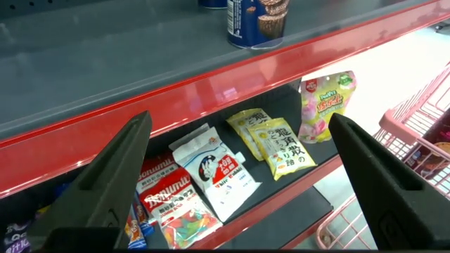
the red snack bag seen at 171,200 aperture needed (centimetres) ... 10.4
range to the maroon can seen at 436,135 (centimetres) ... 45.9
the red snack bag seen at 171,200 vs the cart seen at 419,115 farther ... cart
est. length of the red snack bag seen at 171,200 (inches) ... 6.4
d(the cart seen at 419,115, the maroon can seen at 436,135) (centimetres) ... 31.5
